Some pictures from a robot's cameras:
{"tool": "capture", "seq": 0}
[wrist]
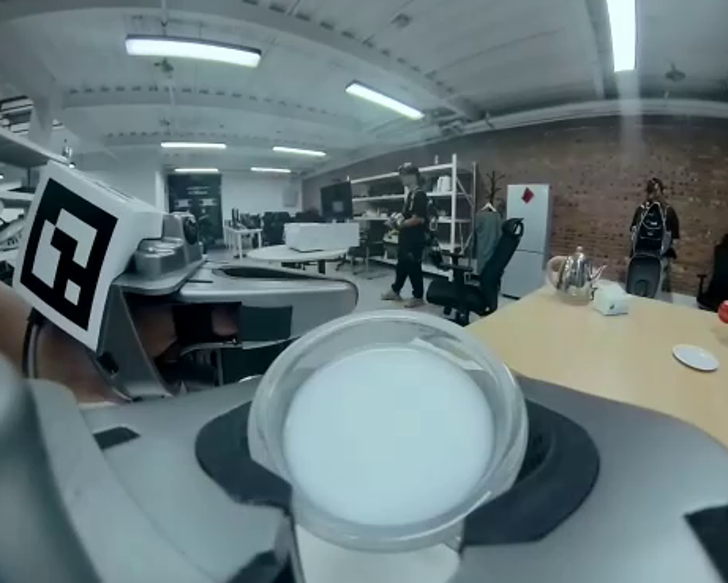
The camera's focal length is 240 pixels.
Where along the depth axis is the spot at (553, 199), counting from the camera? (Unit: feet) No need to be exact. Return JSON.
{"estimate_ft": 8}
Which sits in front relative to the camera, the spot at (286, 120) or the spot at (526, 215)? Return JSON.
{"estimate": "spot at (526, 215)"}
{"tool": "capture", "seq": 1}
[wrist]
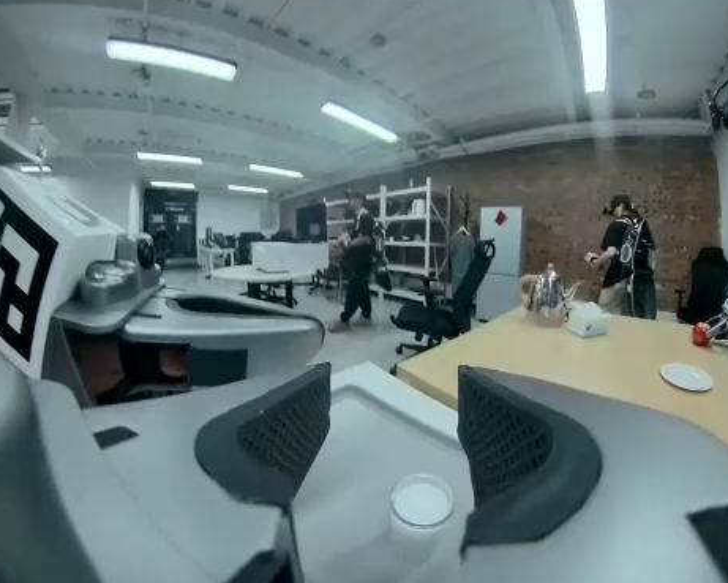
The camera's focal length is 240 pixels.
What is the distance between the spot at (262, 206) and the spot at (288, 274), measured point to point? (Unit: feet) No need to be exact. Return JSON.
{"estimate_ft": 14}
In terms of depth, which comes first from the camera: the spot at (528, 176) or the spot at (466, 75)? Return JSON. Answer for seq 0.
{"estimate": "spot at (466, 75)"}
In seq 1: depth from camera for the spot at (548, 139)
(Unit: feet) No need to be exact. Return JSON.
{"estimate_ft": 7}
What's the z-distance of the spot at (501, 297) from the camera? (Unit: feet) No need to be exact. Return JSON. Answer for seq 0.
{"estimate_ft": 10}
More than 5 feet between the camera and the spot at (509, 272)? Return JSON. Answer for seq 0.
{"estimate": true}
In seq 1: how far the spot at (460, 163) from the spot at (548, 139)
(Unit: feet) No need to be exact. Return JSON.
{"estimate_ft": 5}
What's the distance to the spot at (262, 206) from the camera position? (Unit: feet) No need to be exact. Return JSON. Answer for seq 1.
{"estimate_ft": 18}
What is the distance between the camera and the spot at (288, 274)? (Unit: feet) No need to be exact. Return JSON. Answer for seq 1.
{"estimate_ft": 7}
